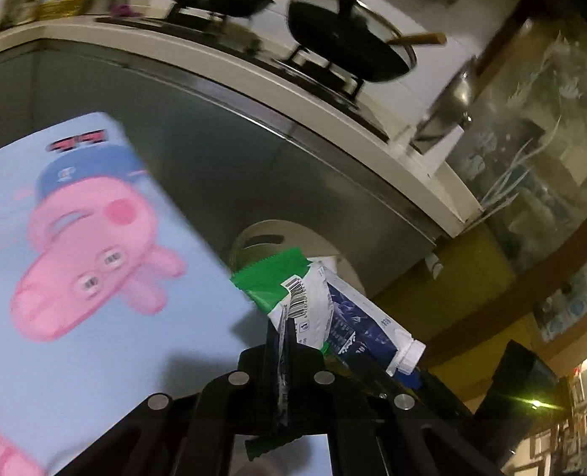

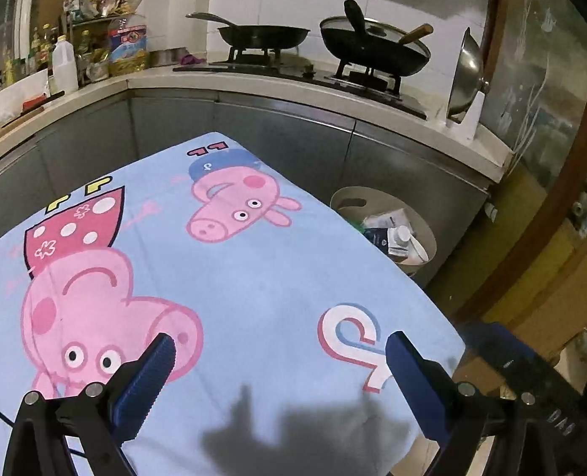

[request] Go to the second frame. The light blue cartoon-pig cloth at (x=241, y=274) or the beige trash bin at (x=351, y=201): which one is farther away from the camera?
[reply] The beige trash bin
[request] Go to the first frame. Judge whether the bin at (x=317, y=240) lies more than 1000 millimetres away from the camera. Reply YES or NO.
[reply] NO
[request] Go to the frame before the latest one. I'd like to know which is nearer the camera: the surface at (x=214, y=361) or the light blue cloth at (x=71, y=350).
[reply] The light blue cloth at (x=71, y=350)
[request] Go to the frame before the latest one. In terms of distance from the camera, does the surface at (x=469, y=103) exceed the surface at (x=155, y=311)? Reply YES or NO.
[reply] YES
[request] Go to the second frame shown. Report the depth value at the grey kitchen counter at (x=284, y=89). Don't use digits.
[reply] Five hundred thirty-eight millimetres
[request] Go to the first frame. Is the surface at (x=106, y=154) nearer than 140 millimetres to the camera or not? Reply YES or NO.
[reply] NO
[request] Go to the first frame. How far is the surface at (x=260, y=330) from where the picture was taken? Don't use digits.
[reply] Two hundred twenty millimetres
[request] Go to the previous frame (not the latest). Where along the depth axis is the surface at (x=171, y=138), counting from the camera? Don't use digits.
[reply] Four hundred forty millimetres
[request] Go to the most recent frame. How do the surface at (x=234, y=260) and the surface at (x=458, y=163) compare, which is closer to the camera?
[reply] The surface at (x=234, y=260)
